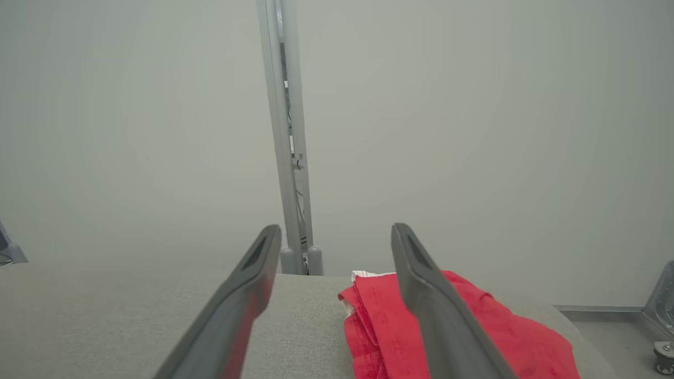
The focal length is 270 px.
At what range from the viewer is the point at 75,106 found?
2.200 feet

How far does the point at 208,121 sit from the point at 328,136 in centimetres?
29.4

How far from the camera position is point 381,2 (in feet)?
1.89

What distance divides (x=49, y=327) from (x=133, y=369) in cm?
20.1

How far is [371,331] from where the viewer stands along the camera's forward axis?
246mm

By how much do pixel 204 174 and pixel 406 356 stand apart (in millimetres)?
648

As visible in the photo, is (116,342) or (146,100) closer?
(116,342)

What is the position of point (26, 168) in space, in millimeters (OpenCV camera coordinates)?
(-883, -63, 723)

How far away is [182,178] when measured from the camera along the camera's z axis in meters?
0.70

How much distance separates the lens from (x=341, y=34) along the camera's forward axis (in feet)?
1.97

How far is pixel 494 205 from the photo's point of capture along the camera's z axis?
66.8 cm

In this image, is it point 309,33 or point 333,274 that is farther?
point 333,274

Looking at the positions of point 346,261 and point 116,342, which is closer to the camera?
point 116,342

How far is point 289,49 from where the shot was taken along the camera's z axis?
0.62m

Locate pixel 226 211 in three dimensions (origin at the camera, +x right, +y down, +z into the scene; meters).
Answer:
(-0.296, 0.058, 0.718)

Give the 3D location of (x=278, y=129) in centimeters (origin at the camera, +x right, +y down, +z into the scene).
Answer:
(-14.1, -14.3, 66.0)

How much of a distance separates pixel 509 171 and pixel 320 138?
1.486ft

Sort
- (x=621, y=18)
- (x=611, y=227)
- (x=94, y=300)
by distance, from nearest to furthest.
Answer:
(x=94, y=300)
(x=621, y=18)
(x=611, y=227)

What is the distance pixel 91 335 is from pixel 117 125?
0.55 metres

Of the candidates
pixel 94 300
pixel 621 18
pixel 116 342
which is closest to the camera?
pixel 116 342

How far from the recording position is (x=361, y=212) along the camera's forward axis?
0.70m

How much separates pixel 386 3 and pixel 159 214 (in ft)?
2.49

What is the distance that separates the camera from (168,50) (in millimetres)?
626
